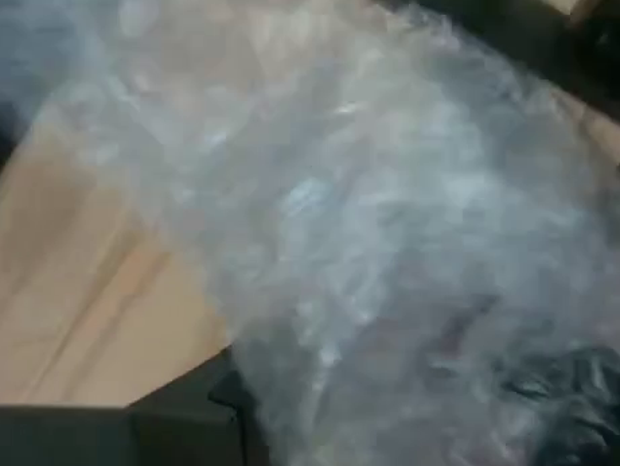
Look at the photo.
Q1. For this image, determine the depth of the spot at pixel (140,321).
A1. ~0.179 m

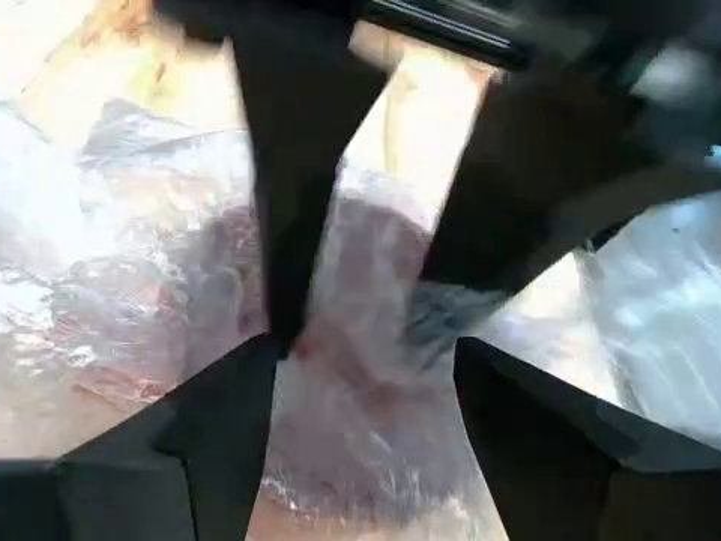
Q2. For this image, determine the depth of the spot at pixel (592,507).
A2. ~0.063 m

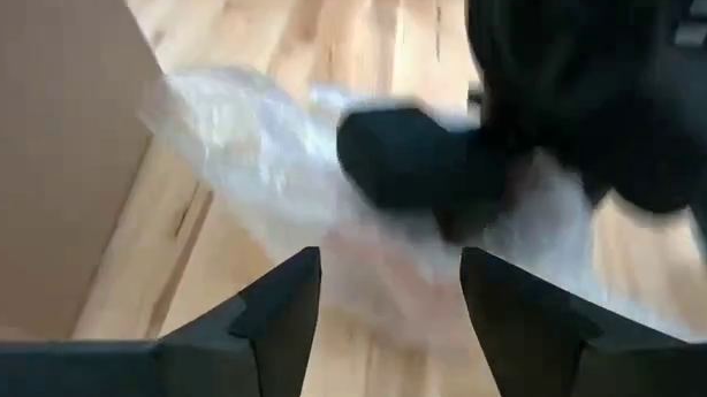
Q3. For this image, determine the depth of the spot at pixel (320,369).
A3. ~0.233 m

